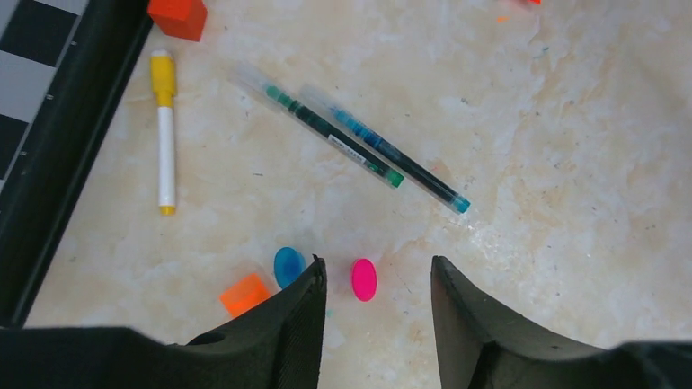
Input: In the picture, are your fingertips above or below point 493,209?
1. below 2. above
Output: 1
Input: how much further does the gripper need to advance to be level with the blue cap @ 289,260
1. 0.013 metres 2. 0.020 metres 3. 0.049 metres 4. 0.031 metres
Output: 3
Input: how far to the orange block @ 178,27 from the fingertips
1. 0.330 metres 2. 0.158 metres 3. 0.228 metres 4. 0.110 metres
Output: 3
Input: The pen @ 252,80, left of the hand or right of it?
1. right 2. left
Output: 2
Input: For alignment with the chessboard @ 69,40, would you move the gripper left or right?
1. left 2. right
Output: 1
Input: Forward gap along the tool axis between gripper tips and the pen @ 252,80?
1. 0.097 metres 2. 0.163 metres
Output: 2
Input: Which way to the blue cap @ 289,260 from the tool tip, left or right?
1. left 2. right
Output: 1
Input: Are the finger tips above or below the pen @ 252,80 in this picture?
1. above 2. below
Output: 2
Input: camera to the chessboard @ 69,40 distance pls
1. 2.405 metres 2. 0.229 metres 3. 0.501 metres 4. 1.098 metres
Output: 2
